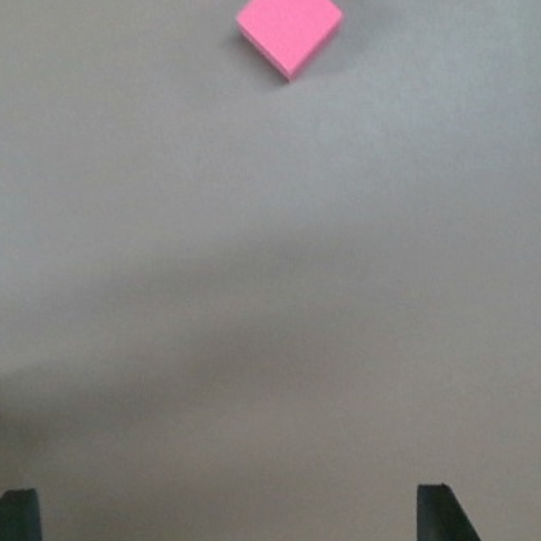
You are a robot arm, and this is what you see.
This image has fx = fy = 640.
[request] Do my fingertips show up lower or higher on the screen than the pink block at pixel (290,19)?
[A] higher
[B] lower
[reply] B
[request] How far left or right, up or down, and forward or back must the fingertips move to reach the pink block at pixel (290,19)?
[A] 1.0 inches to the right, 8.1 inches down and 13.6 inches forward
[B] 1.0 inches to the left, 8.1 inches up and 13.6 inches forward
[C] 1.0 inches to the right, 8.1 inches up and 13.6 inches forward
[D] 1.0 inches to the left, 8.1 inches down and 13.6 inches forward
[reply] C
